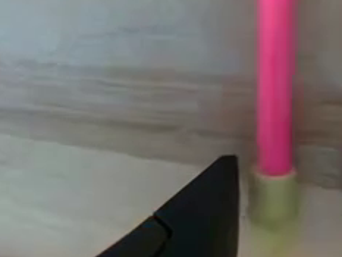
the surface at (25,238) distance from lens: 0.134 m
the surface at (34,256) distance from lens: 0.135 m
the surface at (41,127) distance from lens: 0.121 m
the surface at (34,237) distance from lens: 0.133 m
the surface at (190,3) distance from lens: 0.100 m
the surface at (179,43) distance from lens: 0.104 m
